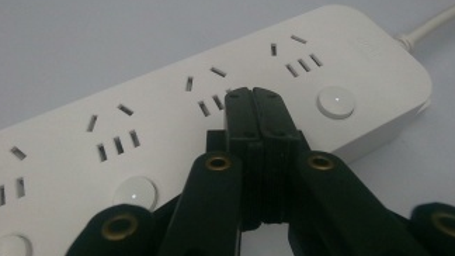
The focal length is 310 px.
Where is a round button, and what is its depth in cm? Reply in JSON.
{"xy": [336, 100], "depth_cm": 12.3}
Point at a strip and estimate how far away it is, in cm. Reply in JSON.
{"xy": [152, 137], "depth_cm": 11.7}
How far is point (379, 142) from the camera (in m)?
0.137
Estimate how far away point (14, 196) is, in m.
0.106
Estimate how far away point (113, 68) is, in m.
0.180
